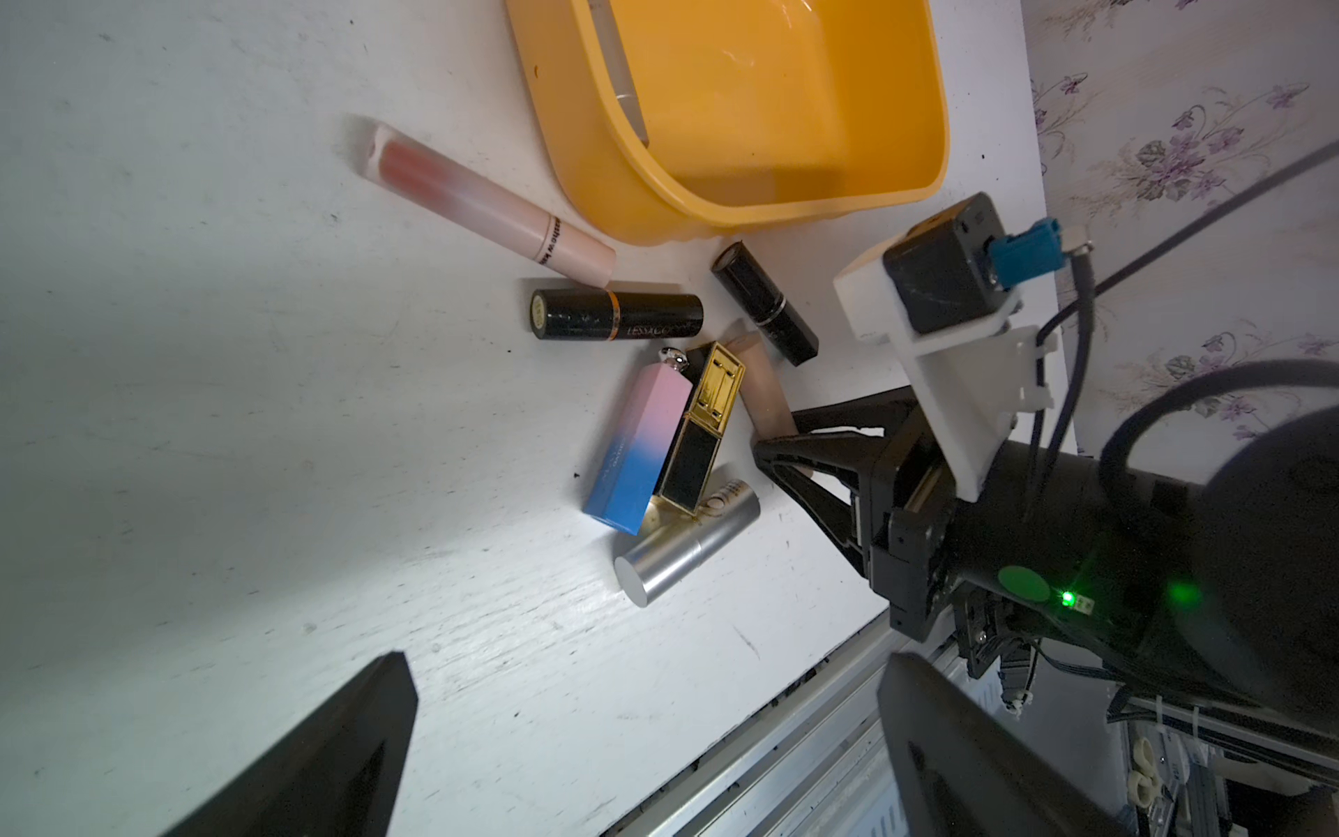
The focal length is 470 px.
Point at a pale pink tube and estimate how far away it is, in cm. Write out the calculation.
Pixel: (406, 167)
Edge pixels: (477, 233), (501, 187)
Size in the image = √((501 - 477)² + (233 - 187)²) = 52 px
True size ≈ 1.8 cm
Distance = focal length × true size / size in the image = 470 × 1.8 / 52 = 16.3 cm
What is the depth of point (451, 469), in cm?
17.3
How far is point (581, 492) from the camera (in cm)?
20.2
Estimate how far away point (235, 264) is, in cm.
14.1
